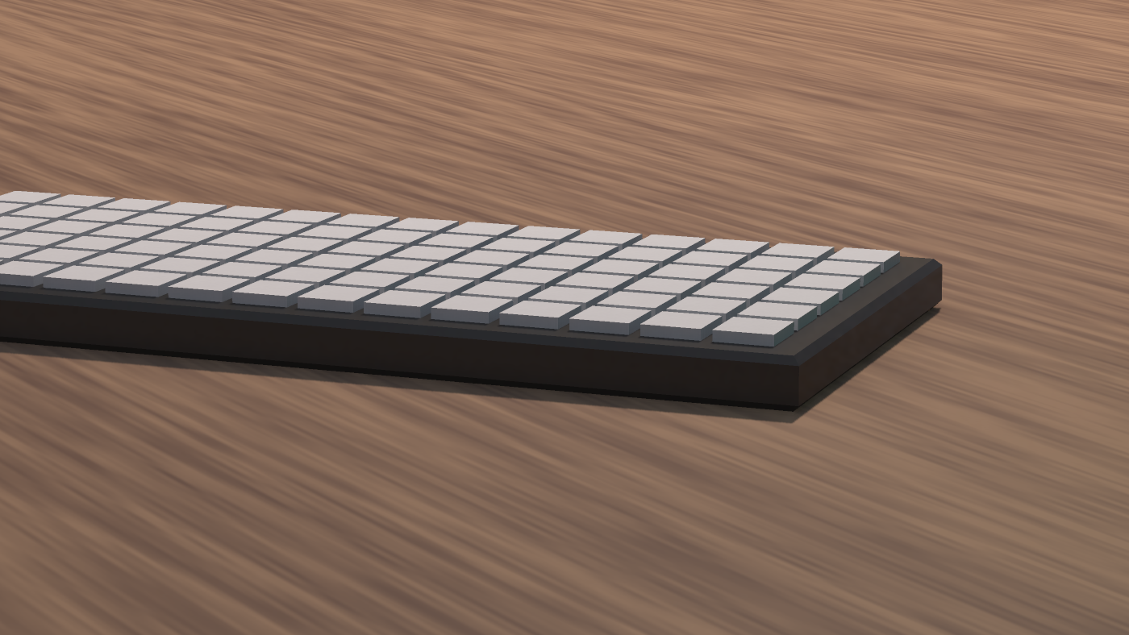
Input: how far is the keyboard seen at 452,298 from the surface at 655,285 in real life
I need it in centimeters.
Output: Somewhere around 5.5 centimetres.
Input: As seen in the photo, which lies farther from the camera: the surface at 568,576 or the surface at 36,314?
Output: The surface at 36,314 is the more distant one.
Input: depth from camera for the surface at 846,242
I need it in centimeters.
Output: Approximately 99.0 centimetres.
Input: depth from camera for the surface at 655,285
I need it in centimeters.
Output: The depth is 84.7 centimetres.
